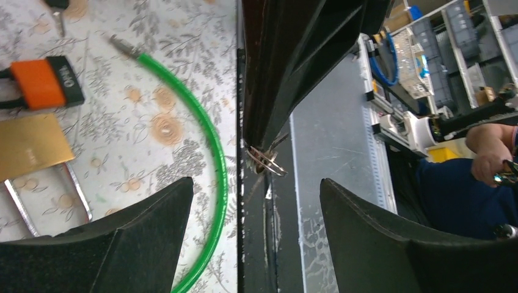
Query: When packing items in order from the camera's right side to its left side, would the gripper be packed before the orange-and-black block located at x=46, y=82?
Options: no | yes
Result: yes
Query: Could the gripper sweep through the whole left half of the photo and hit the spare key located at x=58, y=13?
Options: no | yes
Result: yes
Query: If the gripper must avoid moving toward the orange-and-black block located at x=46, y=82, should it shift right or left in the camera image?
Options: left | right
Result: right
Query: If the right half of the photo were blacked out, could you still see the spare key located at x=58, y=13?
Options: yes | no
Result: yes
